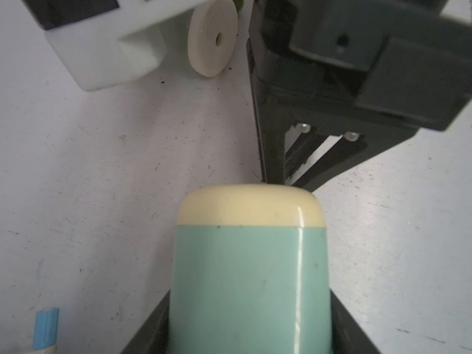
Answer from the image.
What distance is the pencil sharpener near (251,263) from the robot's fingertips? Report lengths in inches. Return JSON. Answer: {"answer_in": 1.3}
